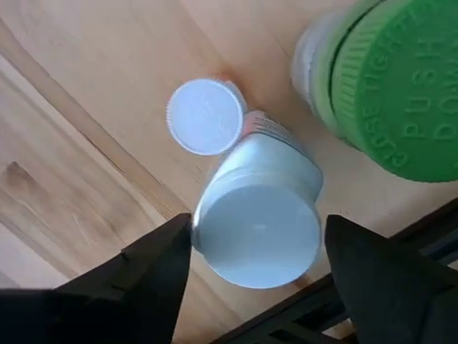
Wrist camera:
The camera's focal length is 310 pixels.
**Question:** Listing the white-capped bottle at x=258, y=226 and the green bottle at x=426, y=81 by position from left to right, someone accidentally reversed the order. Which ended up last, the green bottle at x=426, y=81 or the white-capped bottle at x=258, y=226?
**Answer:** the white-capped bottle

**Question:** Which side edge of the image is the green bottle at x=426, y=81 not close to, left or right?
**Answer:** left

